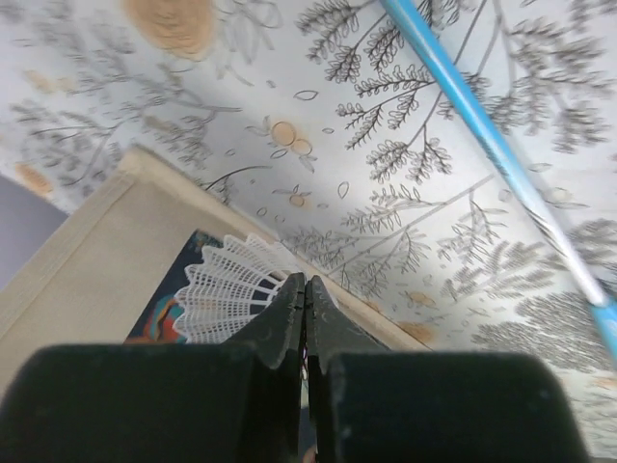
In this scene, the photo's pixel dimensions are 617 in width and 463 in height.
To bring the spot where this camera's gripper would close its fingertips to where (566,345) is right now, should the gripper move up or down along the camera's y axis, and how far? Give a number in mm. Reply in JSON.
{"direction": "down", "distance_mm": 46}

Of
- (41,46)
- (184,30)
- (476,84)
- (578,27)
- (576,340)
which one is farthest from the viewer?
(576,340)

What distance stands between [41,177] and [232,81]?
0.708ft

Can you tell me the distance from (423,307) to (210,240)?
0.139 meters

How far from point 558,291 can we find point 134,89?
23.0cm

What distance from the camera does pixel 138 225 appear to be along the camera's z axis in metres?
0.205

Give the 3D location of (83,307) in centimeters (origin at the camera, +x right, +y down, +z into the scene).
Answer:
(-10.8, 3.4, 17.7)

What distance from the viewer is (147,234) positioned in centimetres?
20.4

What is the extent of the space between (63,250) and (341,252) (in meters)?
0.146

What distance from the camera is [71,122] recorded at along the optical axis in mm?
216

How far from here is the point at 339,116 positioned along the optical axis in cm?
15.0

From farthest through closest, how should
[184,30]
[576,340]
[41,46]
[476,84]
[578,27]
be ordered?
1. [576,340]
2. [41,46]
3. [184,30]
4. [476,84]
5. [578,27]

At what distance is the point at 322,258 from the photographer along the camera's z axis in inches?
9.29

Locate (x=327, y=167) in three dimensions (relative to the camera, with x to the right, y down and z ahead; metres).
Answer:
(0.008, -0.031, 0.174)

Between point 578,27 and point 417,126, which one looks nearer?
point 578,27

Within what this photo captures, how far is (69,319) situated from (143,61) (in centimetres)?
12.2

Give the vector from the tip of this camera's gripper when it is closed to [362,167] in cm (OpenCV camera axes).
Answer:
(2.5, -4.9, 1.8)

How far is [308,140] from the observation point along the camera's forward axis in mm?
166

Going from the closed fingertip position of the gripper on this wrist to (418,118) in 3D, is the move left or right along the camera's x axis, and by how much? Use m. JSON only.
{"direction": "right", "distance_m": 0.042}

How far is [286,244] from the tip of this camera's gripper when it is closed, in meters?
0.090

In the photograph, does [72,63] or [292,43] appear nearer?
[292,43]

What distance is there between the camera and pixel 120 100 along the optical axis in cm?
18.7

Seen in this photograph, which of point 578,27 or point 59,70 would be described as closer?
point 578,27

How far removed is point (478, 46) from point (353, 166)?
2.71 inches

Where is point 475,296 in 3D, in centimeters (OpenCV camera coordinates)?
(9.4, 3.5, 21.2)

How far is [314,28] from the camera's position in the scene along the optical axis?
126 millimetres

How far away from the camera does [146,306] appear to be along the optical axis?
189mm
